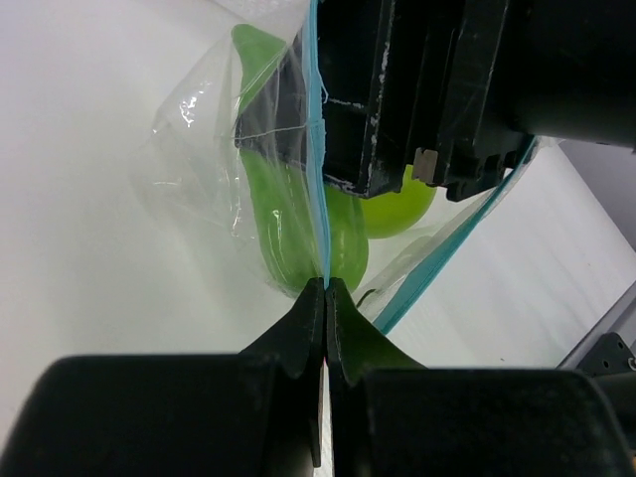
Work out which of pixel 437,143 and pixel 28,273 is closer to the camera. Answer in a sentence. I'd say pixel 437,143.
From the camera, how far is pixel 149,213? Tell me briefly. Somewhere near 271 mm.
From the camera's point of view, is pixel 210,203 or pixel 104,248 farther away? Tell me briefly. Farther: pixel 210,203
